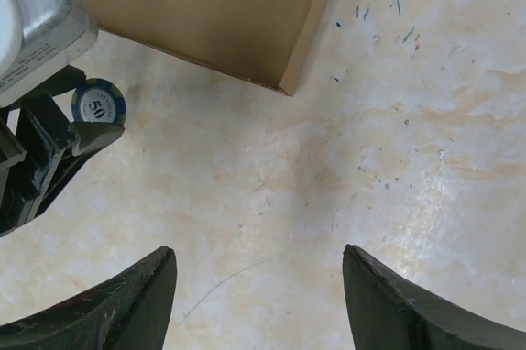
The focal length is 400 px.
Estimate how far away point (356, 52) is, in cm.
25.4
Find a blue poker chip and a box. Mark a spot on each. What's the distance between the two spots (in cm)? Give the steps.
Blue poker chip: at (98, 104), depth ≈ 25.8 cm
Box: at (233, 22), depth ≈ 26.4 cm
Difference in the image plane ≈ 10.4 cm
Depth difference = 26.4 − 25.8 = 0.6 cm
Total distance = √(difference in the image plane² + depth difference²) = √(10.4² + 0.6²) = 10.4 cm
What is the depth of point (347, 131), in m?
0.263
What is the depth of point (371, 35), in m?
0.251
